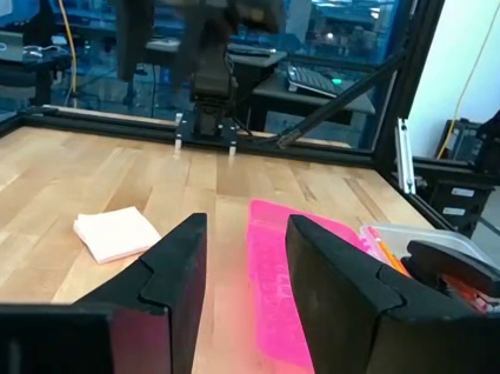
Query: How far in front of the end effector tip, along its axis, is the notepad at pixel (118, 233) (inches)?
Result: approximately 10.8 inches
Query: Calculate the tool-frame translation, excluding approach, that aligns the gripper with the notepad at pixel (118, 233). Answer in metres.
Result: left 0.117 metres and down 0.159 metres
